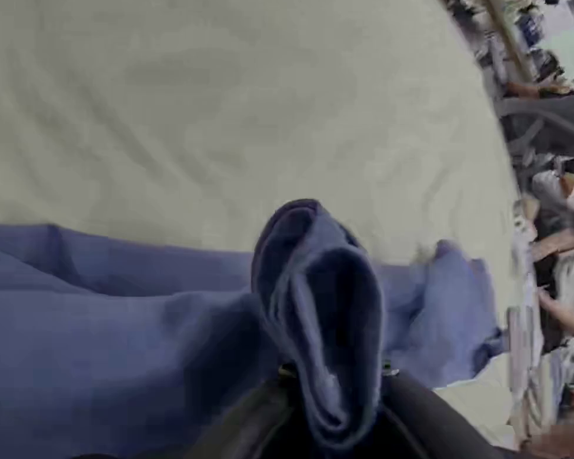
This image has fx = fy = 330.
1. Tell me which of the point at (380, 252) and the point at (261, 166) sits nearer to the lens.
the point at (261, 166)
2. Please compute the straight-line distance between the point at (84, 163) and the point at (333, 422). Report lengths in millimetres.
136 mm
3. Distance of the point at (323, 160) from the lens? Report lengths in millimetres.
236 mm
